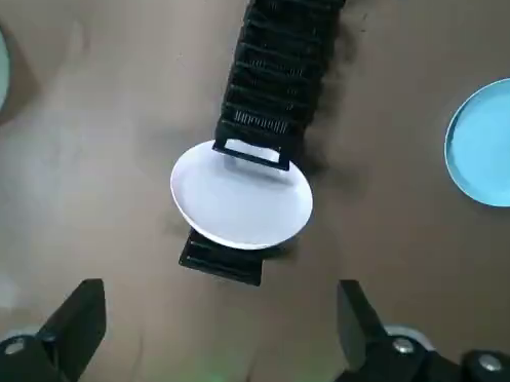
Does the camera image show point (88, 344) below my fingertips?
Yes.
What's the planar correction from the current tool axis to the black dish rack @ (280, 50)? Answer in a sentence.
It's 54 millimeters to the right and 135 millimeters up in the gripper's frame.
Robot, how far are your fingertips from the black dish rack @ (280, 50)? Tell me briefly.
About 417 millimeters straight-line.
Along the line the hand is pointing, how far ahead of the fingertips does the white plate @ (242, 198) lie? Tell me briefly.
It's 370 millimeters.
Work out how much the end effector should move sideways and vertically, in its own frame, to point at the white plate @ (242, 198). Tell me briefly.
Go 3 millimeters to the right and 61 millimeters down.
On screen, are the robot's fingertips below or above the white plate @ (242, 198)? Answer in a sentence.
In the image, the robot's fingertips are below the white plate @ (242, 198).
